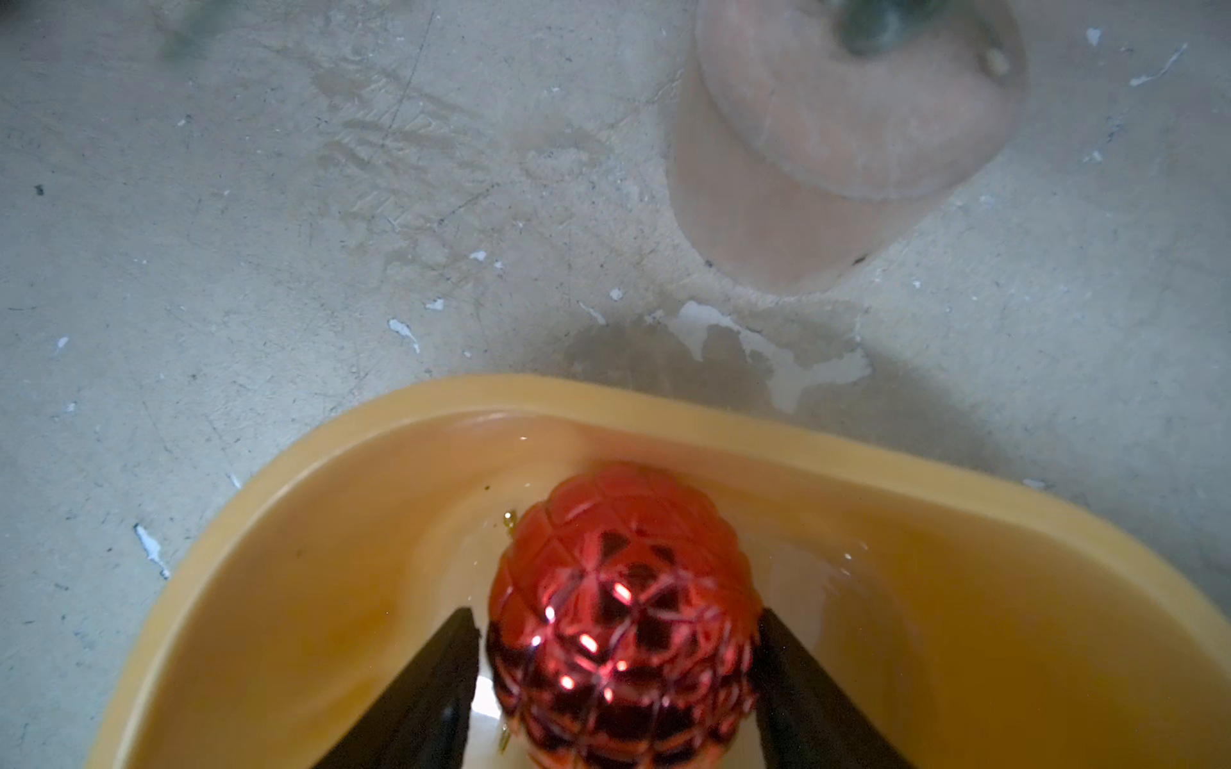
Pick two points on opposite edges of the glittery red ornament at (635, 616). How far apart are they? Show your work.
True size: about 4.8 cm
Edges: (490, 616), (758, 616)
Size in pixels = 758 - 490 = 268 px
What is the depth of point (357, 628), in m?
0.097
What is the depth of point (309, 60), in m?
0.152
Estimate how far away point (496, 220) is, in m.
0.142
